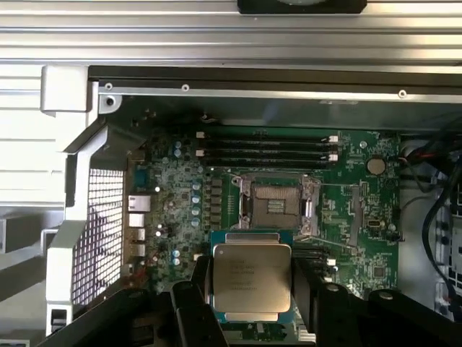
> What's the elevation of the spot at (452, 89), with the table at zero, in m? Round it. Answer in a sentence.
It's 0.17 metres up.
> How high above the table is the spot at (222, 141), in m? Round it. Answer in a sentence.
Its height is 0.02 metres.
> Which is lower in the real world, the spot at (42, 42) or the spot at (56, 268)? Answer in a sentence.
It's the spot at (42, 42).
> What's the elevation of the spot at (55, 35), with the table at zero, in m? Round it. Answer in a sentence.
Its height is 0.00 metres.
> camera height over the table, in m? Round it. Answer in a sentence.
It's 0.35 metres up.
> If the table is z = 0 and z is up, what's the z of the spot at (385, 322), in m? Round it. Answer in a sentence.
Its height is 0.25 metres.
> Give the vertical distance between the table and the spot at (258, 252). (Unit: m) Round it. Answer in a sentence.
It's 0.21 metres up.
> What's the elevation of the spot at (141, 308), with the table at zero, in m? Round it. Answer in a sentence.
It's 0.25 metres up.
